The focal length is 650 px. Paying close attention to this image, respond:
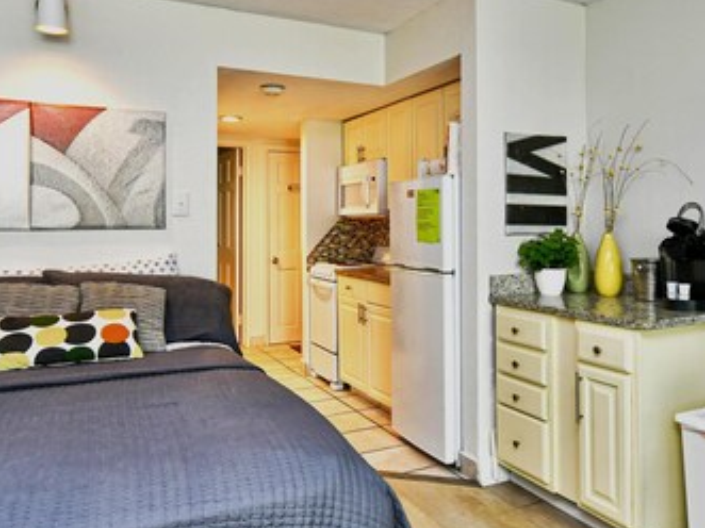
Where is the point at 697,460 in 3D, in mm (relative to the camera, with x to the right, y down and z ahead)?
(1262, 707, 2433)

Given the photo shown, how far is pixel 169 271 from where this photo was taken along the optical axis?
11.2 feet

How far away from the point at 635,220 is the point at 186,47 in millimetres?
2539

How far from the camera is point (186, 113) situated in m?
3.48

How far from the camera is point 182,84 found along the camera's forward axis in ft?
11.4

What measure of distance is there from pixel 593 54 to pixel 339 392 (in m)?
2.93

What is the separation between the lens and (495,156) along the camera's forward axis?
318 centimetres

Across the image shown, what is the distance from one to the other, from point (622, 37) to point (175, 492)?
9.85ft

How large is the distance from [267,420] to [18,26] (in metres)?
2.46

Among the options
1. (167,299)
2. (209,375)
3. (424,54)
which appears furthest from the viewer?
(424,54)

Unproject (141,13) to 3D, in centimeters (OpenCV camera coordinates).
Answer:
(-112, -133, 335)

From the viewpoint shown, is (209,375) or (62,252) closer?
(209,375)

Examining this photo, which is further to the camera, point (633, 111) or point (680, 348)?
point (633, 111)

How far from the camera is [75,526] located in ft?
4.37

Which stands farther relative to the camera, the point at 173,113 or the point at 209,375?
the point at 173,113

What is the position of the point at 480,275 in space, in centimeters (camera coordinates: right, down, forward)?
(63, 5, 320)

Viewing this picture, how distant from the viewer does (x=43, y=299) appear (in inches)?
107

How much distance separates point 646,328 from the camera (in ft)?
7.99

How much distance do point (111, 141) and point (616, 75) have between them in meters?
2.64

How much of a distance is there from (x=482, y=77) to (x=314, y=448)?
7.03ft

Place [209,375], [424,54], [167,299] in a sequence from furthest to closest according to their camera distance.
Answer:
1. [424,54]
2. [167,299]
3. [209,375]

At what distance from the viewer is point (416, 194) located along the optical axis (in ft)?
11.7

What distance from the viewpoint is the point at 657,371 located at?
252cm
